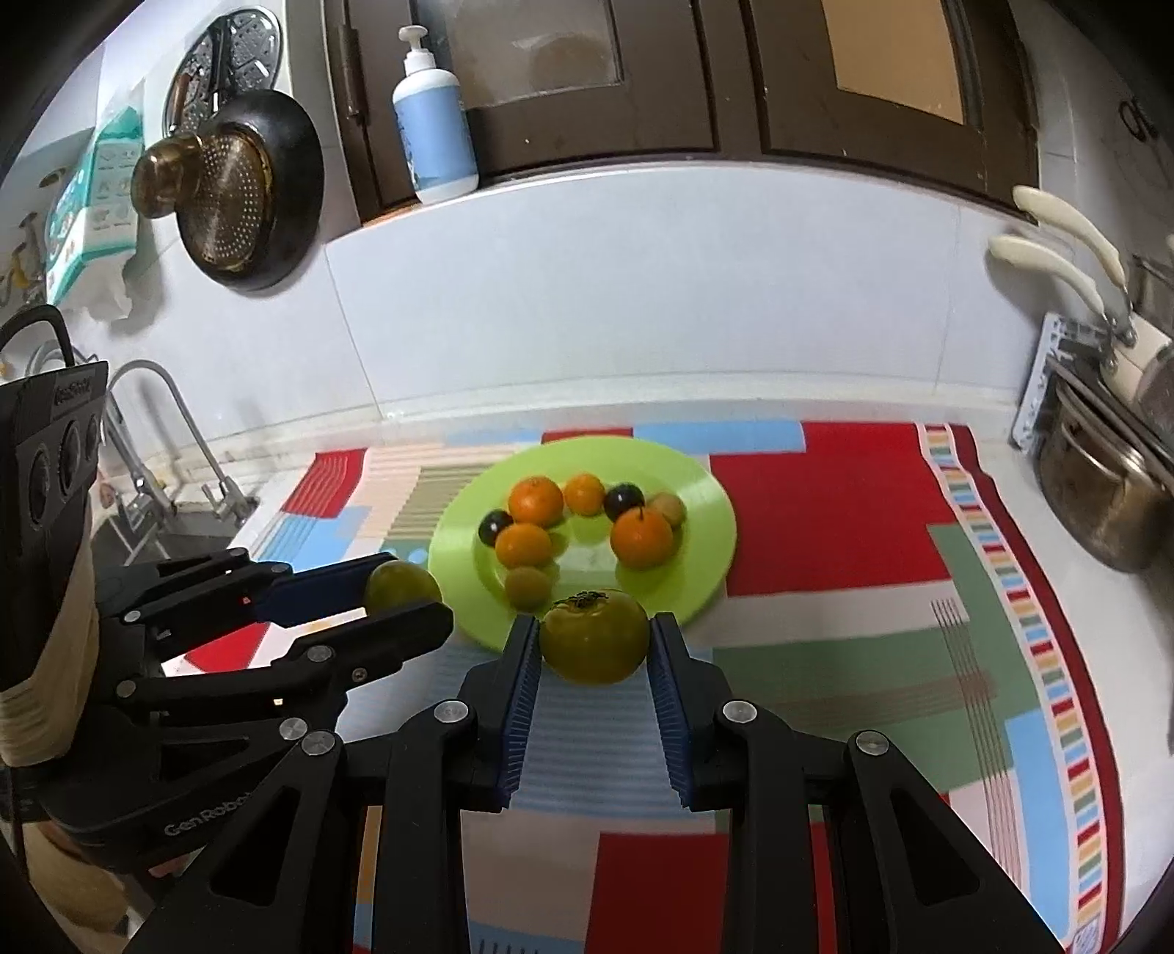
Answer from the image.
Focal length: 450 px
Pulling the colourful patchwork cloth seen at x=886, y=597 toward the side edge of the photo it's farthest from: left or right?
left
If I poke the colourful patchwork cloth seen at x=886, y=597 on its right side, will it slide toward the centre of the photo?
yes
